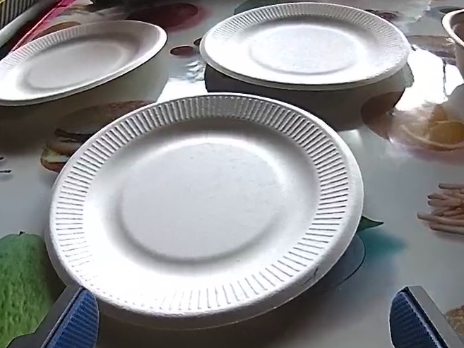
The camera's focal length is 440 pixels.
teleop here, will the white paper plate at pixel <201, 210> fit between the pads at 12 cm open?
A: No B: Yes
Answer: A
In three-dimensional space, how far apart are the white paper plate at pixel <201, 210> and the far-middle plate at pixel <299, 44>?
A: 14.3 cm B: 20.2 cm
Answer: B
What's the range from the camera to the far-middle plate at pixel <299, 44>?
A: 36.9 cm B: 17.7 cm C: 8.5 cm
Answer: A
